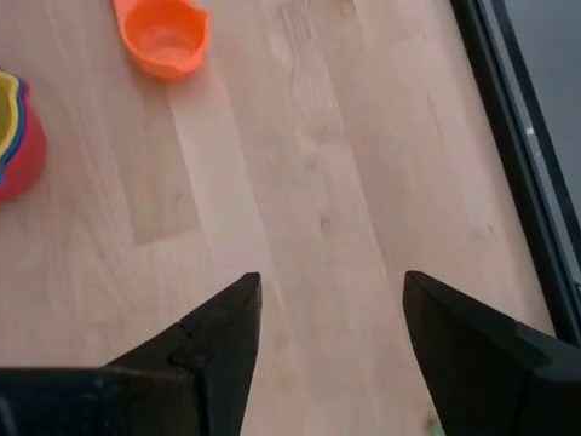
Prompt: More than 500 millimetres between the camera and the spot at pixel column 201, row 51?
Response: No.

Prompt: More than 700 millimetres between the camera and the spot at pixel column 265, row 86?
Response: No.

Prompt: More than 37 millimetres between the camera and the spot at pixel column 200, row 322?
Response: Yes.

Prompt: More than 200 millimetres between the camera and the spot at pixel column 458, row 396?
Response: No.

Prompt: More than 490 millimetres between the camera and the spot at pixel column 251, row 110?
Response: No.

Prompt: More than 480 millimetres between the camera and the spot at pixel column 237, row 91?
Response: No.

